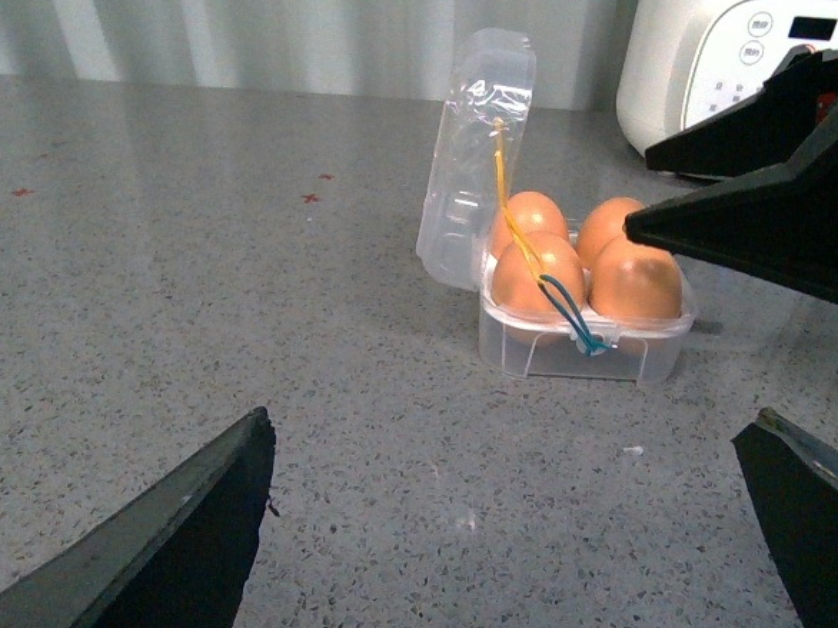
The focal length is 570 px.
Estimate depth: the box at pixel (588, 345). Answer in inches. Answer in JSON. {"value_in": 10}
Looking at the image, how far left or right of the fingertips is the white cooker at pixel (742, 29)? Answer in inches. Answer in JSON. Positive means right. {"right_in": 8}
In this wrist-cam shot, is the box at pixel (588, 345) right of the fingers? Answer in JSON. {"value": true}
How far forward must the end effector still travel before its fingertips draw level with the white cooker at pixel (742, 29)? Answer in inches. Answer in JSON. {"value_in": 15}
